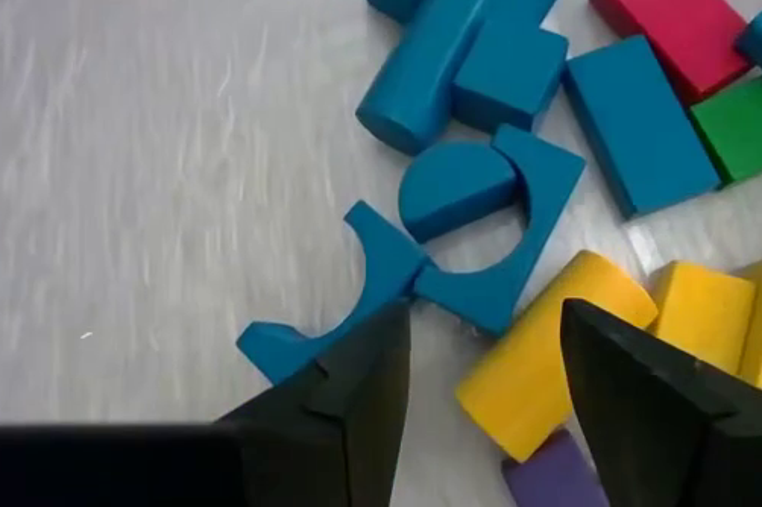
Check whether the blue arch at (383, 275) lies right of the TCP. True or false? false
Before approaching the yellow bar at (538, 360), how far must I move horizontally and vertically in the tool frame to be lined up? right: 1.8 centimeters / down: 2.7 centimeters
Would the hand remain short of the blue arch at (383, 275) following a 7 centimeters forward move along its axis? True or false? false
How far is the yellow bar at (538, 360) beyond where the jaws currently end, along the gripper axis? approx. 2.3 centimeters
